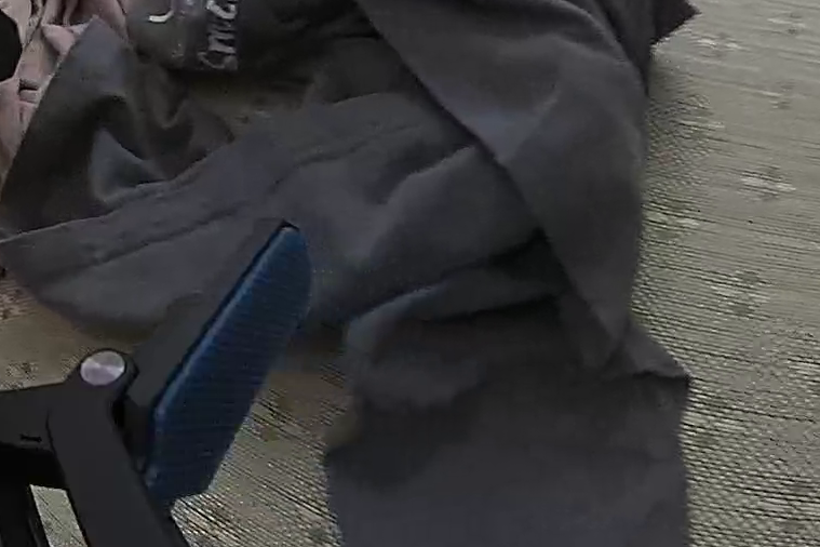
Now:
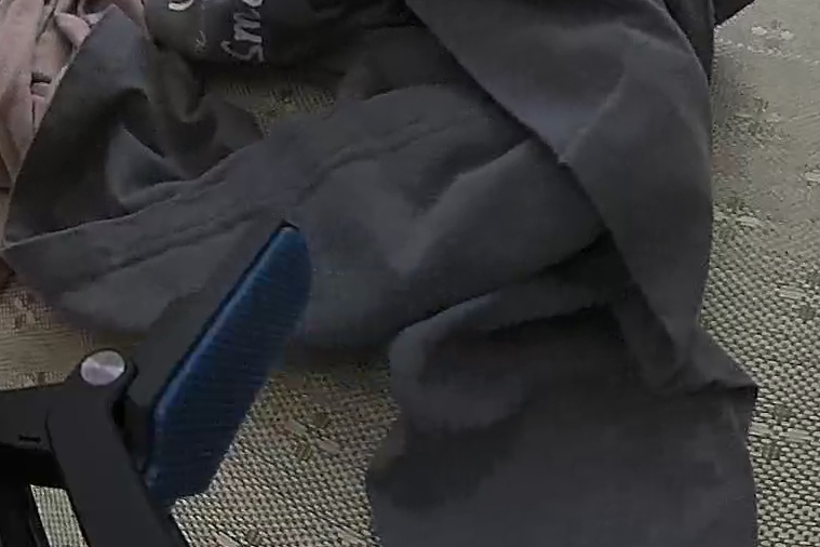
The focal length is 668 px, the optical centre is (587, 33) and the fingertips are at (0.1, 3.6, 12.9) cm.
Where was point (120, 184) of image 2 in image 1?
[102, 184]
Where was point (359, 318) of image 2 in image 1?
[319, 306]
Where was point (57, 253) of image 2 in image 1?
[43, 249]
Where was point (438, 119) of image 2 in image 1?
[393, 123]
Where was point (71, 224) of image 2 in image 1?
[57, 221]
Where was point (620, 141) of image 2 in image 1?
[555, 145]
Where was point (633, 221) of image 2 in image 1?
[566, 218]
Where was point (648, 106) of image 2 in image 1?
[583, 113]
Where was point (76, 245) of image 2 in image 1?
[61, 242]
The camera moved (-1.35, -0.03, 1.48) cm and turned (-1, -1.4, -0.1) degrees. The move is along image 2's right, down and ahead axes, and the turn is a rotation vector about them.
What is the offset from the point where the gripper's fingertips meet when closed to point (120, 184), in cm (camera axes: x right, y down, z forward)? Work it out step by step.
Same point in image 1: (102, 184)
Lens distortion: too large to triangulate
Estimated depth ≈ 20.2 cm
Right of the camera ≈ -17.6 cm
Down from the camera ≈ 5.7 cm
From the fingertips = (right, down, depth) - fingertips = (-17.6, 5.7, 20.2) - (0.1, 3.6, 12.9) = (-17.7, 2.1, 7.3) cm
Would closing now pinch that exact spot? no
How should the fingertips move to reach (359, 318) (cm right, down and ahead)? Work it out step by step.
Same point in image 1: (319, 306)
Lens distortion: too large to triangulate
Estimated depth ≈ 16.6 cm
Right of the camera ≈ -6.3 cm
Down from the camera ≈ 7.9 cm
From the fingertips = (right, down, depth) - fingertips = (-6.3, 7.9, 16.6) - (0.1, 3.6, 12.9) = (-6.4, 4.3, 3.7) cm
Would closing now pinch that exact spot? no
